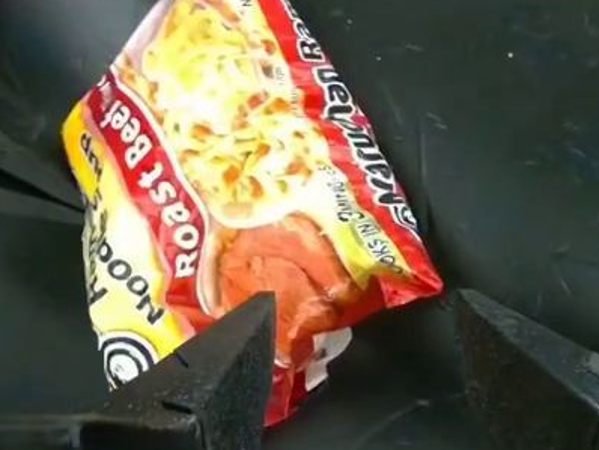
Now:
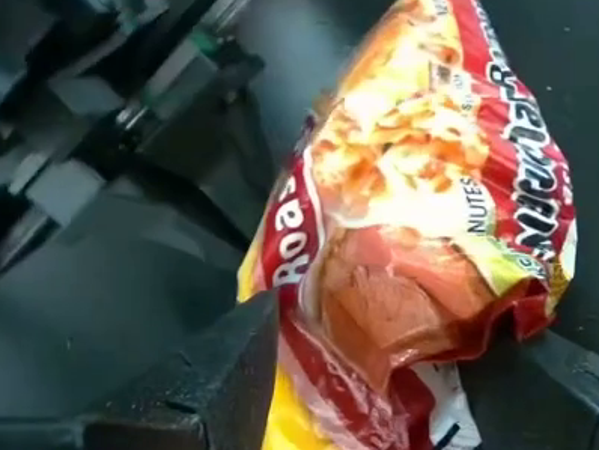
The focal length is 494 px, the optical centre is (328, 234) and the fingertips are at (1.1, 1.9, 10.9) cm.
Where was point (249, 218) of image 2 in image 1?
[23, 164]
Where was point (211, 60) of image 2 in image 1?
out of view
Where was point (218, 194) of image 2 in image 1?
out of view
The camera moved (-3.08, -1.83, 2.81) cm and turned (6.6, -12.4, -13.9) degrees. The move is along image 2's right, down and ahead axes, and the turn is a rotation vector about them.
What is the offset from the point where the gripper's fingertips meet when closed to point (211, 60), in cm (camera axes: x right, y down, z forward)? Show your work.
Same point in image 1: out of view, so can't triangulate
Depth ≈ 13.3 cm
Right of the camera = (x − centre x) × depth ÷ focal length = (211 − 328) × 13.3 ÷ 494 = -3.2 cm
Down from the camera = (y − centre y) × depth ÷ focal length = (60 − 234) × 13.3 ÷ 494 = -4.7 cm
Offset = (right, down, depth) − fingertips = (-3.2, -4.7, 13.3) − (1.1, 1.9, 10.9) = (-4.3, -6.6, 2.4) cm
Is that point where the fingertips would close? no
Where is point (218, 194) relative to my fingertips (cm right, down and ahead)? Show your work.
Same point in image 1: out of view, so can't triangulate
Depth ≈ 15.4 cm
Right of the camera = (x − centre x) × depth ÷ focal length = (218 − 328) × 15.4 ÷ 494 = -3.4 cm
Down from the camera = (y − centre y) × depth ÷ focal length = (194 − 234) × 15.4 ÷ 494 = -1.2 cm
Offset = (right, down, depth) − fingertips = (-3.4, -1.2, 15.4) − (1.1, 1.9, 10.9) = (-4.5, -3.1, 4.5) cm
Is that point where the fingertips would close? no
